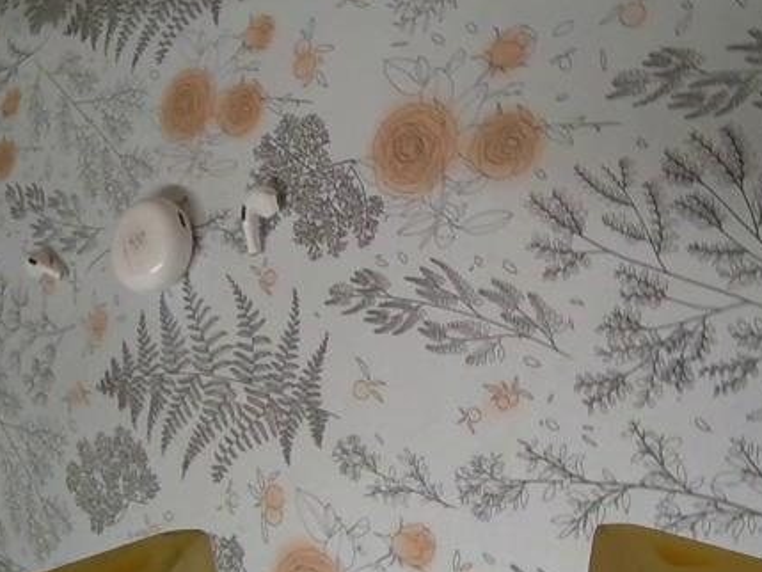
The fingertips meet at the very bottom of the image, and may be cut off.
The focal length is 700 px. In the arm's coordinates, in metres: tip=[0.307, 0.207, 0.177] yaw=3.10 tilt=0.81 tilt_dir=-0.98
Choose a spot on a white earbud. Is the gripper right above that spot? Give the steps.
White earbud: at (260, 205)
Where the gripper would land: (654, 475)
Error right in the image ≈ -0.164 m
Error up in the image ≈ 0.119 m
Image right, in the arm's axes = (cos(yaw), sin(yaw)) = (cos(3.10), sin(3.10)) = (-0.999, 0.042)
Image up, in the arm's axes = (-sin(yaw), cos(yaw)) = (-0.042, -0.999)
Move = error right × image right + error up × image up = -0.164 × (-0.999, 0.042) + 0.119 × (-0.042, -0.999) = (0.159, -0.126) m
New position = tip + move = (0.307, 0.207) + (0.159, -0.126) = (0.466, 0.081) m
Distance to move = √(0.159² + (-0.126)²) = 0.203 m
Lined up (within 0.02 m)? 0.203 ≥ 0.02, so no
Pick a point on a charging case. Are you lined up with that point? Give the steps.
Charging case: at (153, 231)
Where the gripper would land: (654, 475)
Error right in the image ≈ -0.224 m
Error up in the image ≈ 0.113 m
Image right, in the arm's axes = (cos(yaw), sin(yaw)) = (cos(3.10), sin(3.10)) = (-0.999, 0.042)
Image up, in the arm's axes = (-sin(yaw), cos(yaw)) = (-0.042, -0.999)
Move = error right × image right + error up × image up = -0.224 × (-0.999, 0.042) + 0.113 × (-0.042, -0.999) = (0.219, -0.122) m
New position = tip + move = (0.307, 0.207) + (0.219, -0.122) = (0.526, 0.085) m
Distance to move = √(0.219² + (-0.122)²) = 0.251 m
Lined up (within 0.02 m)? 0.251 ≥ 0.02, so no
